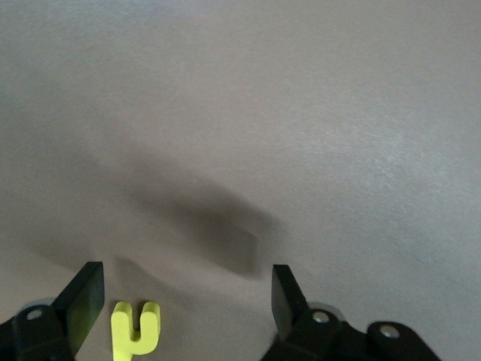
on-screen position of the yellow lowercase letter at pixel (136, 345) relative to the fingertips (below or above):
below
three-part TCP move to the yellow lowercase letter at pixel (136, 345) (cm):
left by 3, down by 3, back by 0
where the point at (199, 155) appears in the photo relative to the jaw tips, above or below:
above
